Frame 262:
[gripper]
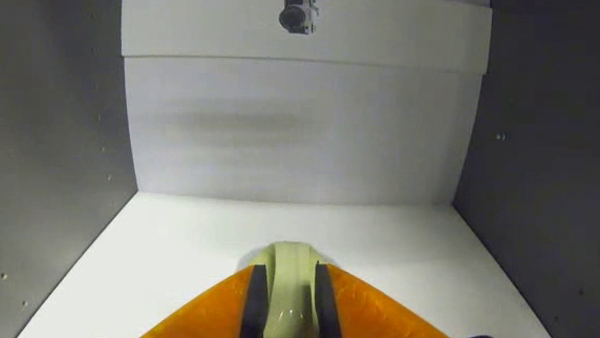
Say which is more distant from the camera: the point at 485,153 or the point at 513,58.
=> the point at 485,153
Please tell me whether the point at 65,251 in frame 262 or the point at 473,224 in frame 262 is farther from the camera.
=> the point at 473,224 in frame 262
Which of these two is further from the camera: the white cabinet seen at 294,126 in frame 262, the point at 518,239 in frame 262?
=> the white cabinet seen at 294,126 in frame 262
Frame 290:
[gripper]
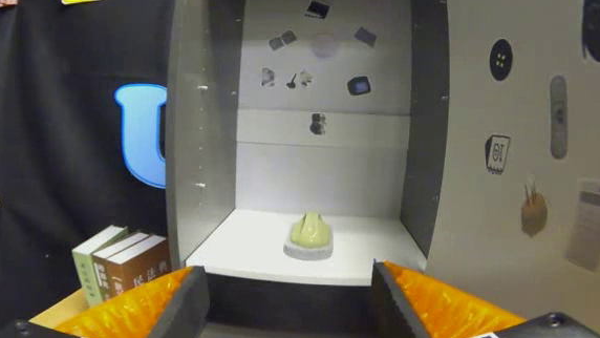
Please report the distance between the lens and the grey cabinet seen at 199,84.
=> 465 mm
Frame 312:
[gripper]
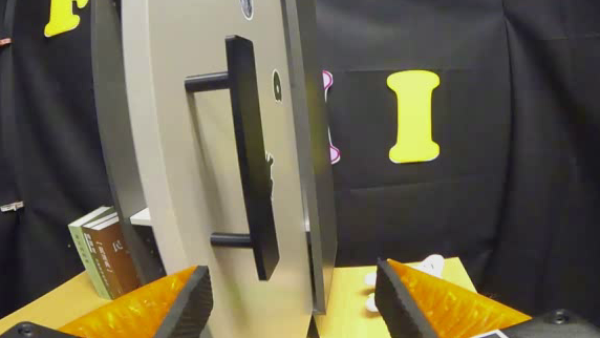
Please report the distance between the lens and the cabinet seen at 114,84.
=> 574 mm
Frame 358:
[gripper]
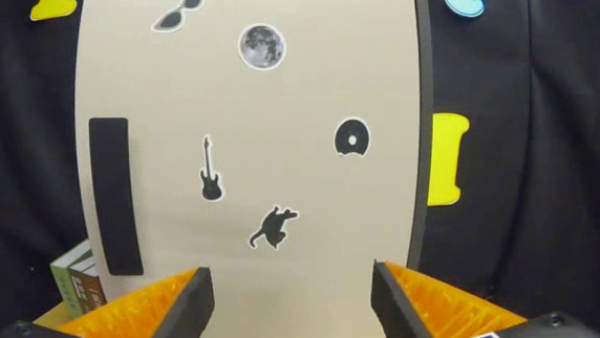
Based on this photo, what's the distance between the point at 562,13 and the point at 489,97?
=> 464 mm
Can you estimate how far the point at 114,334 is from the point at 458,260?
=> 1145 mm
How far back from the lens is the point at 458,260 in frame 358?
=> 1028 mm
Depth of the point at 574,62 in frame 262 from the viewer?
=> 166 mm
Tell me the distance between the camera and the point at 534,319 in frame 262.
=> 191 mm
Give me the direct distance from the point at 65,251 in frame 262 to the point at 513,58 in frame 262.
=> 401 mm
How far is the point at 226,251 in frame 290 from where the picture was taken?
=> 507 mm
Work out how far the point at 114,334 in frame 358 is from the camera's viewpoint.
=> 90 mm
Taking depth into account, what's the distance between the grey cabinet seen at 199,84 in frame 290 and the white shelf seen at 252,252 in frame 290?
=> 298 mm
